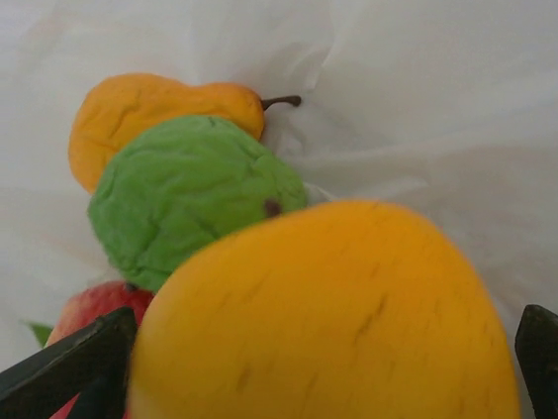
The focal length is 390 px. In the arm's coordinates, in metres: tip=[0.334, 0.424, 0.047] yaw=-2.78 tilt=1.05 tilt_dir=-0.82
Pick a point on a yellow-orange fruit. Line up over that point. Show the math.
Yellow-orange fruit: at (326, 325)
Where the gripper would land: (328, 328)
Error right in the picture ≈ 0.015 m
Error up in the picture ≈ -0.003 m
Picture right, in the arm's axes = (cos(yaw), sin(yaw)) = (cos(-2.78), sin(-2.78)) = (-0.935, -0.354)
Picture up, in the arm's axes = (-sin(yaw), cos(yaw)) = (0.354, -0.935)
Move = error right · picture right + error up · picture up = 0.015 · (-0.935, -0.354) + (-0.003) · (0.354, -0.935) = (-0.015, -0.003) m
Goal = tip + move = (0.334, 0.424) + (-0.015, -0.003) = (0.319, 0.421) m
Distance to move = √((-0.015)² + (-0.003)²) = 0.015 m
Lined up already (within 0.02 m)? 0.015 < 0.02, so yes
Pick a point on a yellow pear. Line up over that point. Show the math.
Yellow pear: at (149, 117)
Where the gripper would land: (328, 328)
Error right in the picture ≈ -0.056 m
Error up in the picture ≈ 0.072 m
Picture right, in the arm's axes = (cos(yaw), sin(yaw)) = (cos(-2.78), sin(-2.78)) = (-0.935, -0.354)
Picture up, in the arm's axes = (-sin(yaw), cos(yaw)) = (0.354, -0.935)
Move = error right · picture right + error up · picture up = -0.056 · (-0.935, -0.354) + 0.072 · (0.354, -0.935) = (0.078, -0.047) m
Goal = tip + move = (0.334, 0.424) + (0.078, -0.047) = (0.412, 0.377) m
Distance to move = √(0.078² + (-0.047)²) = 0.091 m
Lined up already (within 0.02 m)? 0.091 ≥ 0.02, so no
